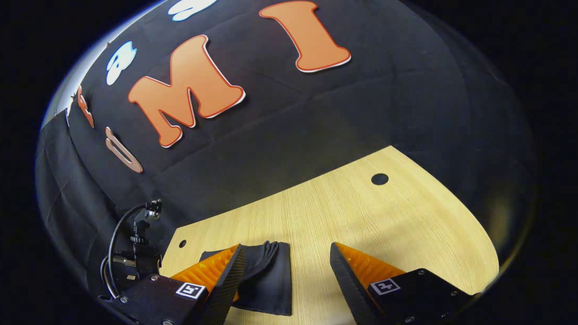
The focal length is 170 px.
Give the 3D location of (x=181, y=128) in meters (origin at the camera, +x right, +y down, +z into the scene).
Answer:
(-0.337, -0.129, 0.452)

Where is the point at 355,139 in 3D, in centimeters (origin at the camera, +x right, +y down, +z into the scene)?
(21.9, -9.0, 52.3)

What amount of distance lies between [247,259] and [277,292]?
151mm

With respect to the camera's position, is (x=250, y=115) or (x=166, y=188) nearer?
(x=250, y=115)

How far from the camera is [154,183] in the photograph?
0.580 metres

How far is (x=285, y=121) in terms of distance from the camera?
47.4cm

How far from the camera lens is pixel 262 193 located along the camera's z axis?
63.4 centimetres

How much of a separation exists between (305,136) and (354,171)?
0.219 metres

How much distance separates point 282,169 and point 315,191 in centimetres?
14.1

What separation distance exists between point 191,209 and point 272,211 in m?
0.425

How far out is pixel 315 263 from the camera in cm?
31.6

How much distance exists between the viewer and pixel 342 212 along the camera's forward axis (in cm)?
42.9

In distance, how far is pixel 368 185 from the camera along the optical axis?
471mm

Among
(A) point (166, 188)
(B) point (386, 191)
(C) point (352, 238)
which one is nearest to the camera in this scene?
(C) point (352, 238)

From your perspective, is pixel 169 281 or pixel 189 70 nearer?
pixel 169 281

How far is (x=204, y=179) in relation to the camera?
0.574 m

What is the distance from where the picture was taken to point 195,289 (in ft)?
0.179

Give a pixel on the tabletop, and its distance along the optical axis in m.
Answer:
[418, 220], 0.286 m
